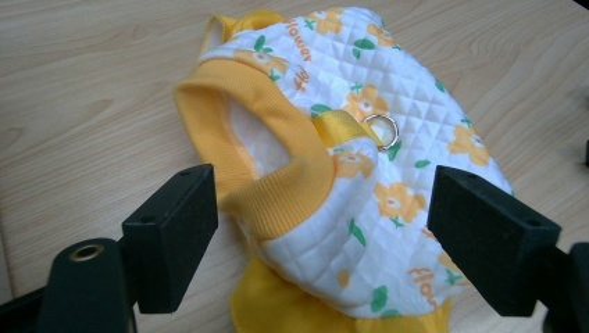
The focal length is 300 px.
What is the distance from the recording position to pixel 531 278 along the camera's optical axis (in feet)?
0.212

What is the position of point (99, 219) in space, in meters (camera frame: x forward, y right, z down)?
(0.157, -0.102, 0.028)

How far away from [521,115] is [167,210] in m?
0.263

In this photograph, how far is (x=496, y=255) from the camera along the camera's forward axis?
70 mm

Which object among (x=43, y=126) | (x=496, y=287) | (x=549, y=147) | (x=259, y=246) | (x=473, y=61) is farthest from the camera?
(x=473, y=61)

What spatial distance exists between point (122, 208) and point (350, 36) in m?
0.172

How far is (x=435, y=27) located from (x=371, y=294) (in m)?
0.257

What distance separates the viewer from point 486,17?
0.292 m

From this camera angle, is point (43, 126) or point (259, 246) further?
point (43, 126)

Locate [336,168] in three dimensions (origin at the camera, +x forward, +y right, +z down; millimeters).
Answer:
(138, 19, 1)

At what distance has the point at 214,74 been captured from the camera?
157 millimetres

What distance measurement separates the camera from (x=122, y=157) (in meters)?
0.176

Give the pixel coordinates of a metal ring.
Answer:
(381,129)

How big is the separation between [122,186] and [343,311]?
0.133 metres

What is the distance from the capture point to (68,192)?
0.162m

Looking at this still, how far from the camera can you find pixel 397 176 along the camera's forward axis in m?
0.175

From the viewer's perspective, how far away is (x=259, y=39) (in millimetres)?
186

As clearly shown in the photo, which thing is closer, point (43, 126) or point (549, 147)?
point (43, 126)
